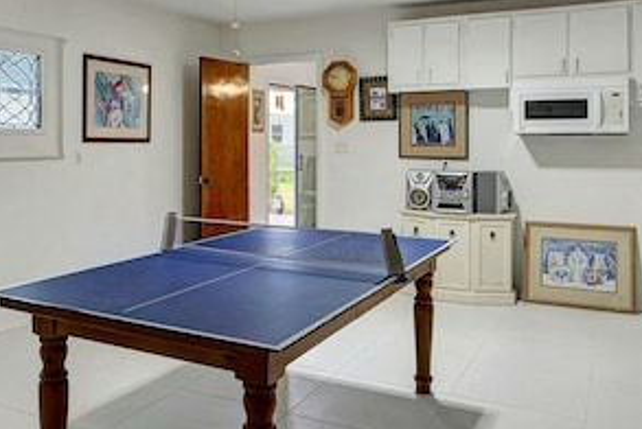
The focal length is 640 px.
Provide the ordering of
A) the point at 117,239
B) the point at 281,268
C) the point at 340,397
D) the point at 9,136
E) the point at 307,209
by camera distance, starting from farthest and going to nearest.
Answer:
the point at 307,209 → the point at 117,239 → the point at 9,136 → the point at 340,397 → the point at 281,268

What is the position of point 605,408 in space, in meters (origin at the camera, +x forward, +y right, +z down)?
(3.46, 1.35, 0.91)

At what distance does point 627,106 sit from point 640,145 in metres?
0.48

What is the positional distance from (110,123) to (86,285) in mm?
2970

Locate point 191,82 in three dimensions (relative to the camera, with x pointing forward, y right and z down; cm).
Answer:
(601, -127, -130)

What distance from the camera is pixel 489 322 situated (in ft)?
16.0

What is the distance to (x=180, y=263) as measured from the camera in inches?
113

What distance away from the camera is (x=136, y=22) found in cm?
521

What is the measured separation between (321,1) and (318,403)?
338cm

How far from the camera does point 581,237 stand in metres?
5.37

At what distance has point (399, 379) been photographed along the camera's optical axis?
3692mm

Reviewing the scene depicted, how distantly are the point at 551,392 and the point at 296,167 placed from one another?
4397 millimetres

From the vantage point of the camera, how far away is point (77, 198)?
187 inches

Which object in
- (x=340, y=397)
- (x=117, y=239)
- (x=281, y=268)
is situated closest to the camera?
(x=281, y=268)

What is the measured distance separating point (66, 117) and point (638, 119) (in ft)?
14.3

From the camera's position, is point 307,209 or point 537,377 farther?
point 307,209

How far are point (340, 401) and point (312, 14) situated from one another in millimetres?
3795

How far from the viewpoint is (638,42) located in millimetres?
4843

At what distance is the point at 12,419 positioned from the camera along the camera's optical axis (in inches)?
116

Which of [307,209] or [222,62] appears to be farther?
[307,209]

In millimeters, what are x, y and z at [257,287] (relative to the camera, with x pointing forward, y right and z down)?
(2463, -252, 267)

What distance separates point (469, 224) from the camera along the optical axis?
5.36 m

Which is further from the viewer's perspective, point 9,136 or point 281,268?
point 9,136
